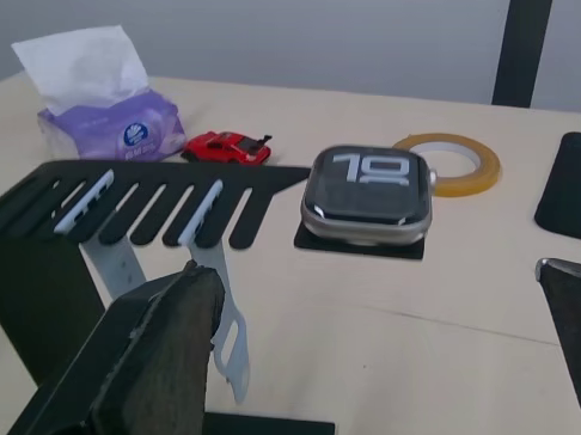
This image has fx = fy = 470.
Question: From point (434, 400), how far is point (439, 351)? Use centimetres. No need to be exact.
Answer: 4

Question: What's the depth to point (410, 253)? Use centimetres. No need to be exact.
Answer: 12

Question: Is point (439, 351) more distant from the camera than 53 cm?
Answer: nope

Question: How far apart, point to point, are point (323, 207) and point (482, 96)? Use centimetres. No need to be exact.
Answer: 68

Question: Say which is more distant from the camera: point (482, 96) or point (348, 433).
Answer: point (482, 96)

Question: I'd like to know which is nearer the camera: point (468, 169) or point (323, 207).
Answer: point (323, 207)

